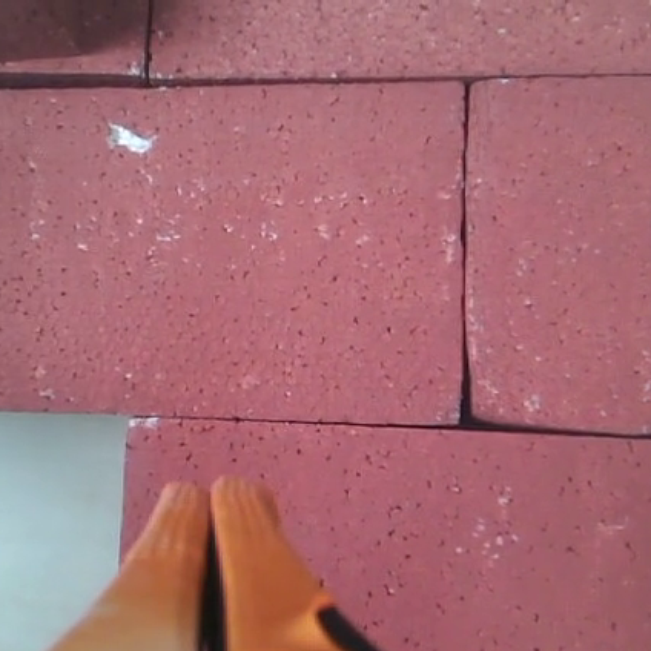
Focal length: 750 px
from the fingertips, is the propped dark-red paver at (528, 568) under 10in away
Yep
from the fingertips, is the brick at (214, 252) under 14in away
Yep
